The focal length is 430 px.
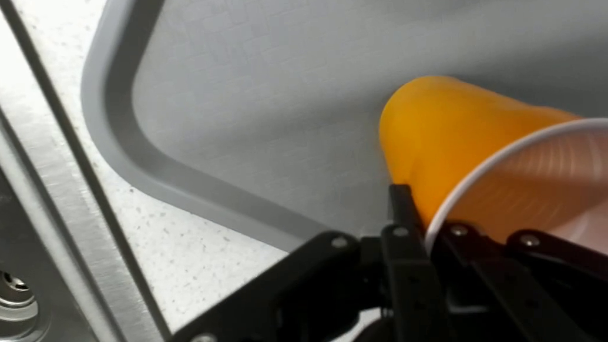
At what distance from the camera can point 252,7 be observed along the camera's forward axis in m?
0.224

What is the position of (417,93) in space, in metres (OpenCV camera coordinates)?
(0.056, -0.038, 0.209)

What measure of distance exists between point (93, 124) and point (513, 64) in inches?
9.16

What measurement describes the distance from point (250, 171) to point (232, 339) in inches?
6.96

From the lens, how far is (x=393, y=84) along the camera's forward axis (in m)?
0.242

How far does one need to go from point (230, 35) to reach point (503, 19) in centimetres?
14.9

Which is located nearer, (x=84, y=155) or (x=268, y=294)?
(x=268, y=294)

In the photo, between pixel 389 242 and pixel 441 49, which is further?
pixel 441 49

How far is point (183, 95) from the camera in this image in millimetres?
240

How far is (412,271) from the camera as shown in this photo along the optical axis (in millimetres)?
99

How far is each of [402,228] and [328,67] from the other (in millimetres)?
134

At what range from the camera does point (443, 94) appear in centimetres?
18.7

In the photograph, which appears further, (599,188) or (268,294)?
(599,188)

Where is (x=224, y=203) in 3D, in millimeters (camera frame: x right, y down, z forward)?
(-46, 19, 253)

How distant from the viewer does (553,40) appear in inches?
9.26

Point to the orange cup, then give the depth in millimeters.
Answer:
(450, 131), 151 millimeters

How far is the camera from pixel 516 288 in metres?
0.090

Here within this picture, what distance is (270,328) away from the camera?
0.292 ft
